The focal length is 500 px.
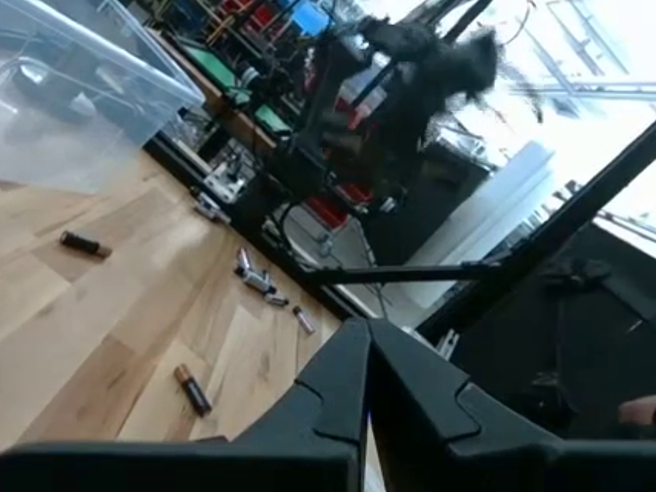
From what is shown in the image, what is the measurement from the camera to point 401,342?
0.295 ft

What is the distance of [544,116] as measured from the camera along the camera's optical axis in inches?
193.65

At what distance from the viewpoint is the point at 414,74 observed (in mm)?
591

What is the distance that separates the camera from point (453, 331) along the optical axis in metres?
0.841

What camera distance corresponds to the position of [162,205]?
638mm

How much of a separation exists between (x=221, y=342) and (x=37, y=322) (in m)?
0.188

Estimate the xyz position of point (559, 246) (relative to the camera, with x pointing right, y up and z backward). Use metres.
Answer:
(0.371, -0.001, -0.795)

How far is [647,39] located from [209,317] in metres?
4.933

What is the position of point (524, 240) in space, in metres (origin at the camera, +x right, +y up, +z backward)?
(0.323, 0.009, -0.818)

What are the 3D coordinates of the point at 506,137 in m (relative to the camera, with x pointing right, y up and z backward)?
(1.771, 1.076, -4.961)

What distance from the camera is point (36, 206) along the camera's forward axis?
42.7 centimetres

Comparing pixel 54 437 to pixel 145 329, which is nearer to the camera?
pixel 54 437

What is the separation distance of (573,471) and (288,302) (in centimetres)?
67.9

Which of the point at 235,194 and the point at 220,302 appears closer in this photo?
the point at 220,302

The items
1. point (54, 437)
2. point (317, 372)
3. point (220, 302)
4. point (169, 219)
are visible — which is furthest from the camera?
point (169, 219)

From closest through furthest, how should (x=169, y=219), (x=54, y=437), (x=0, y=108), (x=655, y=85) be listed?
(x=54, y=437) < (x=0, y=108) < (x=169, y=219) < (x=655, y=85)

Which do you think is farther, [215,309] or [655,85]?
[655,85]

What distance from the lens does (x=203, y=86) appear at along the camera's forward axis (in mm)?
1832

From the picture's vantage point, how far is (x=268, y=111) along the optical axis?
205.8 cm

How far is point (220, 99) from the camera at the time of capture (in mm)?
1875

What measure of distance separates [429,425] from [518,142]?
5.317m

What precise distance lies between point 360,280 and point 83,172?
0.468 metres

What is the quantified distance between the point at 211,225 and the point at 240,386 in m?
0.325
